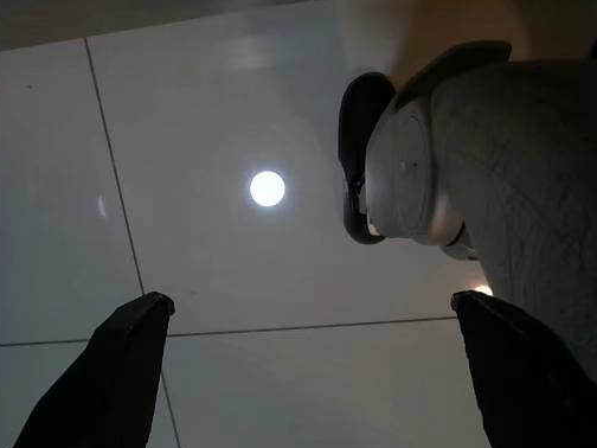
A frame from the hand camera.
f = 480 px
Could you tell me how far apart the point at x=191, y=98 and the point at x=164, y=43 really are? Just about 72 mm.
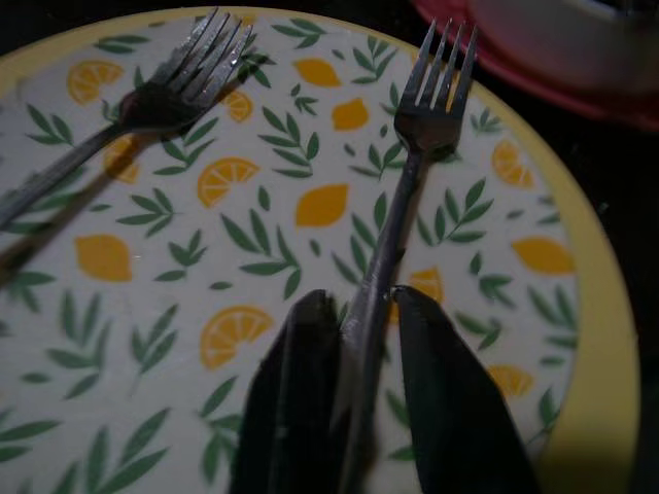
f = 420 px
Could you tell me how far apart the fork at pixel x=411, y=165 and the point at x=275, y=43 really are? Just about 72 mm.
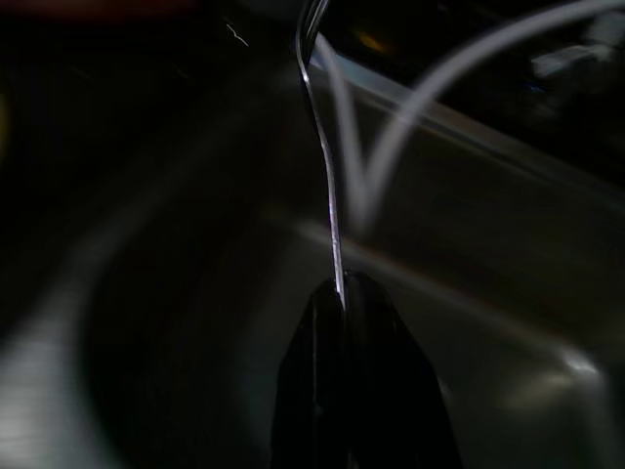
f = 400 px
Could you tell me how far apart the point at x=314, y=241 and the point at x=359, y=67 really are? Just about 200 mm.
